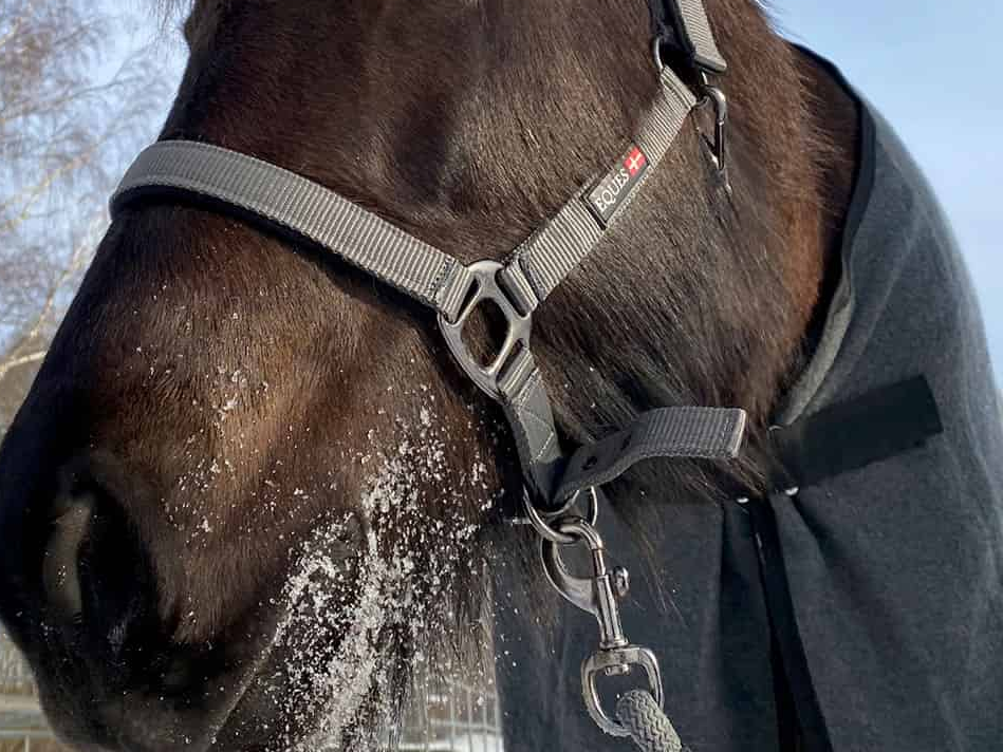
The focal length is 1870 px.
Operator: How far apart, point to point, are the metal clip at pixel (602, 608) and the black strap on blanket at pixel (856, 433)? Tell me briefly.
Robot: roughly 22.4 cm
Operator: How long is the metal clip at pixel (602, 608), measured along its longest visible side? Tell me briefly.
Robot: I'd say 11.3 cm.
